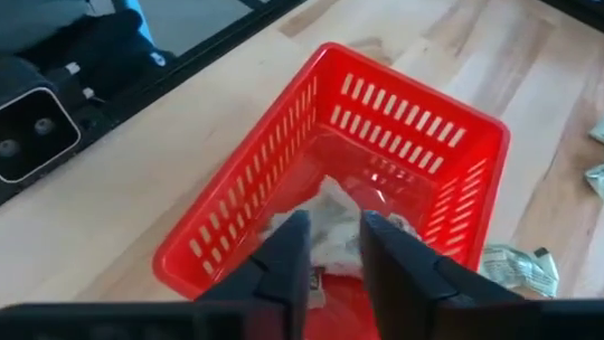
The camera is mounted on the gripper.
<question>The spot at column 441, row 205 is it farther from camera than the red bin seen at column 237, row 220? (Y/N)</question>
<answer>Y.</answer>
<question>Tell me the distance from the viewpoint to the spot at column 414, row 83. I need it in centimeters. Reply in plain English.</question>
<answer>The distance from the camera to the spot at column 414, row 83 is 20 centimeters.</answer>
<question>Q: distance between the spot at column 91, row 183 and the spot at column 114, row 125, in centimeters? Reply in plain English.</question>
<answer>The Euclidean distance from the spot at column 91, row 183 to the spot at column 114, row 125 measures 4 centimeters.</answer>
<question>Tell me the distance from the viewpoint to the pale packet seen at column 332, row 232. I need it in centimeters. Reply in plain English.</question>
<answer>The pale packet seen at column 332, row 232 is at a depth of 19 centimeters.</answer>
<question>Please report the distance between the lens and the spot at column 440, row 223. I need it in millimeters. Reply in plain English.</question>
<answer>The camera sees the spot at column 440, row 223 at a depth of 199 millimeters.</answer>
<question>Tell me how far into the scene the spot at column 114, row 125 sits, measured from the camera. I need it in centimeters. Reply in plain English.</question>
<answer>Seen from the camera, the spot at column 114, row 125 lies at a depth of 22 centimeters.</answer>
